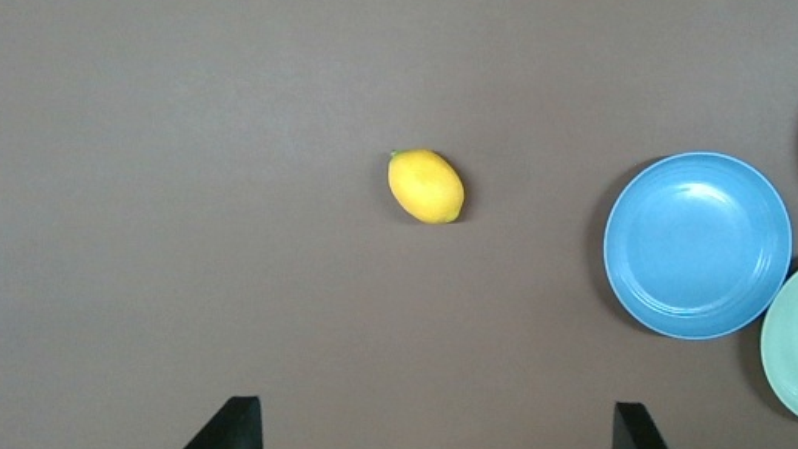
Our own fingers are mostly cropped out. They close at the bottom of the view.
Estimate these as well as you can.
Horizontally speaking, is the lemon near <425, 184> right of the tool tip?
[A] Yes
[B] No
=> B
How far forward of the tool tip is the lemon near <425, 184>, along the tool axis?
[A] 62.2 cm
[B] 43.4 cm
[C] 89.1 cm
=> B
